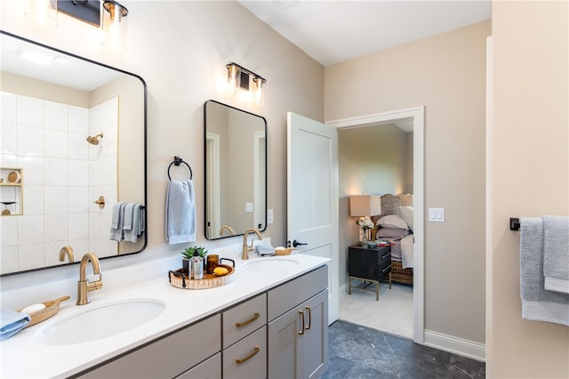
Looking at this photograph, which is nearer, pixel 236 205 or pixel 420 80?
pixel 236 205

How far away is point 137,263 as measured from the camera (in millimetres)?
1512

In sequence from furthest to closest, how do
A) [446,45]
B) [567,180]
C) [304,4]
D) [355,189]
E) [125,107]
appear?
[355,189] > [446,45] > [304,4] > [125,107] > [567,180]

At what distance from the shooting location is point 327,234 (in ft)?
9.70

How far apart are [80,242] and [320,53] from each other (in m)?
2.58

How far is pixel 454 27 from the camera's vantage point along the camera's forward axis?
245 centimetres

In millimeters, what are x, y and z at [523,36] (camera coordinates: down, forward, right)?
(-636, 1223, 996)

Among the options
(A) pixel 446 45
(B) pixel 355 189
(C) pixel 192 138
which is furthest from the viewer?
(B) pixel 355 189

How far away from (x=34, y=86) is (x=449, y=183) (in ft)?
9.13

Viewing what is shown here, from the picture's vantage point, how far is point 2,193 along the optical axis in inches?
42.9

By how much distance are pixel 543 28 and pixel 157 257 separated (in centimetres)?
208

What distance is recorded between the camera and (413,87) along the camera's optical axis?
8.79 feet

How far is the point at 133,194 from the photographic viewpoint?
150 centimetres

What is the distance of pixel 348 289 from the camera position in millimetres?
3762

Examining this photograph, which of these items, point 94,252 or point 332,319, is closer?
point 94,252

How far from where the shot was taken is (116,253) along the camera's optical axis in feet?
4.68

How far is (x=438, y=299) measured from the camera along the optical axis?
255 cm

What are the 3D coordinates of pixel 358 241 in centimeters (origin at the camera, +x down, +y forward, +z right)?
(74, 416, 105)

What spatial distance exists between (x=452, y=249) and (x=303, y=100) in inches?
74.3

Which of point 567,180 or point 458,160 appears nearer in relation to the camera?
point 567,180

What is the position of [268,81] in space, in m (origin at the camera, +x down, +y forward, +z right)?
(-0.90, 2.44, -0.14)

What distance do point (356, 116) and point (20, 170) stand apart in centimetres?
264

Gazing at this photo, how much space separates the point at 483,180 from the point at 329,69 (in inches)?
72.3
